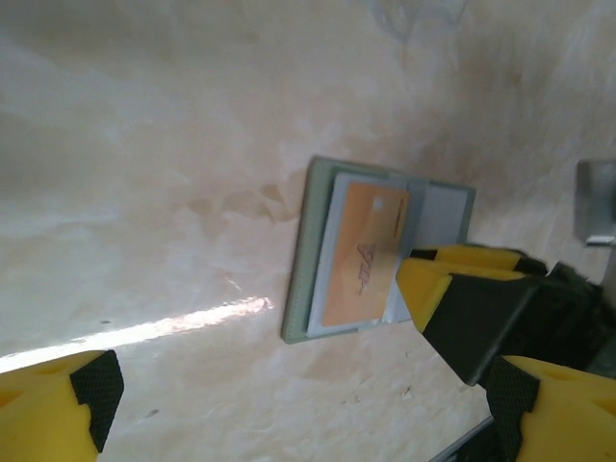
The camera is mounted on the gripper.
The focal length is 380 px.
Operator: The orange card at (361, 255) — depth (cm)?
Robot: It's roughly 22.6 cm from the lens.
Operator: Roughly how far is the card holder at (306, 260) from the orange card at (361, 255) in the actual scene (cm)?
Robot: approx 3.9 cm
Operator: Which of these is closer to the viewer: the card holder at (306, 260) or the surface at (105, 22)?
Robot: The surface at (105, 22) is closer.
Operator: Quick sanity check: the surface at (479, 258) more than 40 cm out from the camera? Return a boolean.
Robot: false
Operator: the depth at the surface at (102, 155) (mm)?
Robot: 141 mm from the camera.
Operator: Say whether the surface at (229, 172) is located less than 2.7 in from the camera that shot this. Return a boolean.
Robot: false
